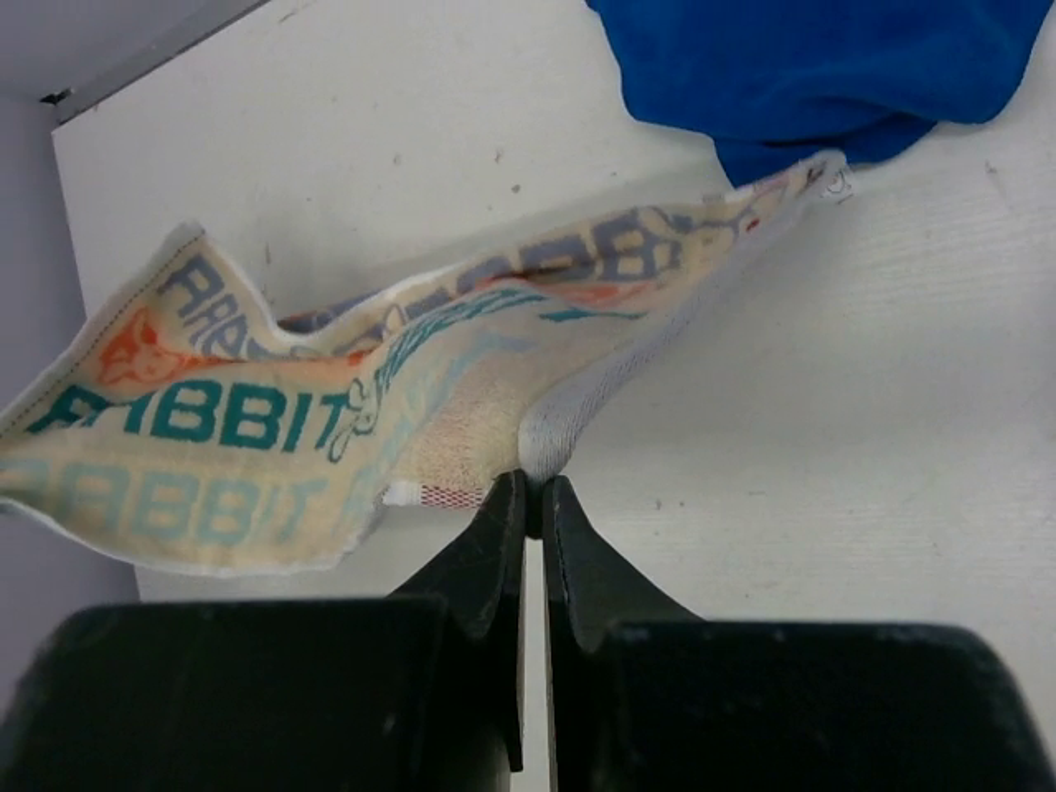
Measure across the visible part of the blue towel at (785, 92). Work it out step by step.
True size ≈ 19.0 cm
Edges: (624, 92), (1012, 92)
Apparent size = 1012 − 624 = 388 px
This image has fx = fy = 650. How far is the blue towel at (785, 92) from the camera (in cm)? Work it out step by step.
Distance = focal length × true size ÷ apparent size = 650 × 19.0 ÷ 388 = 31.8 cm
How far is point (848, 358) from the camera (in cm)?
36.1
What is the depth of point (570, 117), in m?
0.422
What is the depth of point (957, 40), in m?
0.299
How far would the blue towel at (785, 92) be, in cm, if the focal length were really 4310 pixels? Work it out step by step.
Distance = focal length × true size ÷ apparent size = 4310 × 19.0 ÷ 388 = 211.1 cm
